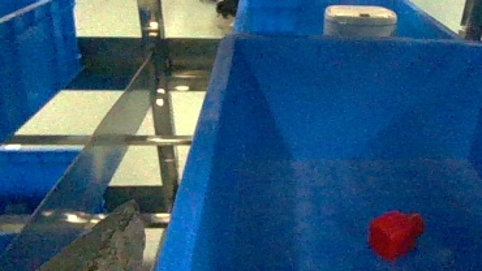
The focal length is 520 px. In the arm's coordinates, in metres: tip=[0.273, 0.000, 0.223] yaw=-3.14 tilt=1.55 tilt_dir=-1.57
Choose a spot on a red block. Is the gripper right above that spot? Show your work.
Red block: pixel (396, 232)
Spot straight below the gripper: below the image
Gap right in the image: about 0.084 m
Gap up in the image: about 0.309 m
Image right, in the arm's axes = (cos(yaw), sin(yaw)) = (cos(-3.14), sin(-3.14)) = (-1.000, -0.002)
Image up, in the arm's axes = (-sin(yaw), cos(yaw)) = (0.002, -1.000)
Move = gap right * image right + gap up * image up = 0.084 * (-1.000, -0.002) + 0.309 * (0.002, -1.000) = (-0.083, -0.309) m
New position = tip + move = (0.273, 0.000) + (-0.083, -0.309) = (0.190, -0.309) m
Length of the move = sqrt((-0.083)^2 + (-0.309)^2) = 0.320 m
Lined up (within 0.02 m)? 0.320 >= 0.02, so no
